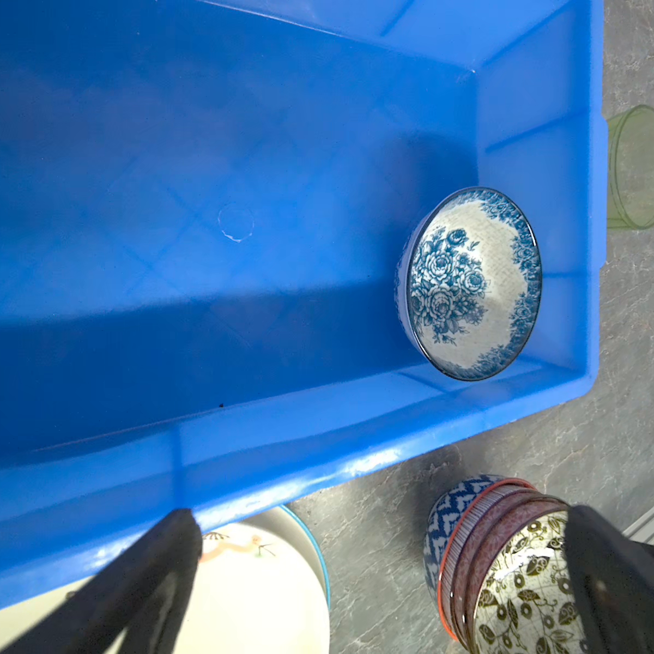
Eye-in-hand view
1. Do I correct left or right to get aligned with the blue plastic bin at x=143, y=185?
Left.
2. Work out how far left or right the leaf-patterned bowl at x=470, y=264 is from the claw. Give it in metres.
Right by 0.078 m.
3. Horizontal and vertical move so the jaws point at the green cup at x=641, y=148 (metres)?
Right by 0.198 m, up by 0.073 m.
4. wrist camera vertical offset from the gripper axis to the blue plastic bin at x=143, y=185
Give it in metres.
Up by 0.060 m.
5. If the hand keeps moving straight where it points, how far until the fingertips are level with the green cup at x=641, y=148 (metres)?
0.228 m.
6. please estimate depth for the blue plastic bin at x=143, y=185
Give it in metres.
0.196 m.
